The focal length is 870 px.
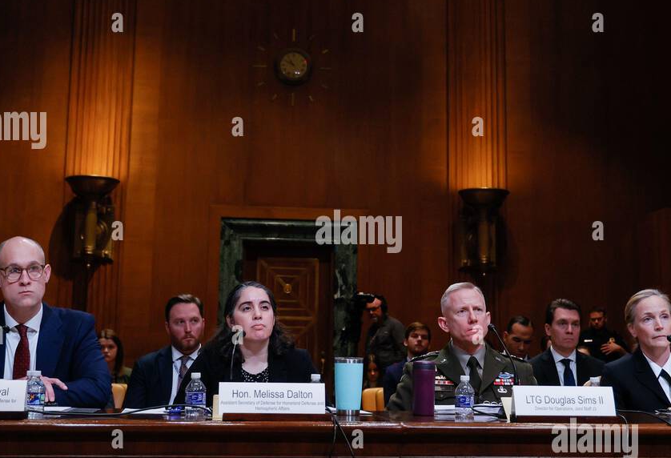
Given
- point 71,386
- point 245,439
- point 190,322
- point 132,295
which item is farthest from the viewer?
point 132,295

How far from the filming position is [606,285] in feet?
22.9

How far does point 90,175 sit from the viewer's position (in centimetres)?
649

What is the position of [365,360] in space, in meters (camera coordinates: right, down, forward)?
(0.22, 0.95, 6.23)

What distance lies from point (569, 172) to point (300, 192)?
223 cm

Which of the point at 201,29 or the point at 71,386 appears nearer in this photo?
the point at 71,386

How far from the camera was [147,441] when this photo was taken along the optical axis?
6.41 ft

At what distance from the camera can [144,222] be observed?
6.78 meters

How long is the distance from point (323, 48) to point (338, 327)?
2297mm

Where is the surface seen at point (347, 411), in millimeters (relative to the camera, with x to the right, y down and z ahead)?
(36, 523, 2455)

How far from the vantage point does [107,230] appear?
6.61 metres

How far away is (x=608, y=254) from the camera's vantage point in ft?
23.1

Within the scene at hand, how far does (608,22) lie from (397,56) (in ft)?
6.06

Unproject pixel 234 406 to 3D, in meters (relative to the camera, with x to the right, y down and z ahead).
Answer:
(-0.25, 0.43, 2.10)

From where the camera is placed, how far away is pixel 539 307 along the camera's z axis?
694 cm

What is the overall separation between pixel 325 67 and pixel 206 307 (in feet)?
7.16

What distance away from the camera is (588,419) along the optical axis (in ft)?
6.93

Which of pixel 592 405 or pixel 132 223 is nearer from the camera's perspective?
pixel 592 405

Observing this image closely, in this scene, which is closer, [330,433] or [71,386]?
[330,433]

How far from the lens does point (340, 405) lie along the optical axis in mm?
2484

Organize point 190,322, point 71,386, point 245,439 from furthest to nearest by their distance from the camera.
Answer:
point 190,322 > point 71,386 > point 245,439

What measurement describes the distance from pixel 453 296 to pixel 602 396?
99 cm

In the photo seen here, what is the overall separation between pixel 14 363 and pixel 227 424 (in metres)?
1.24
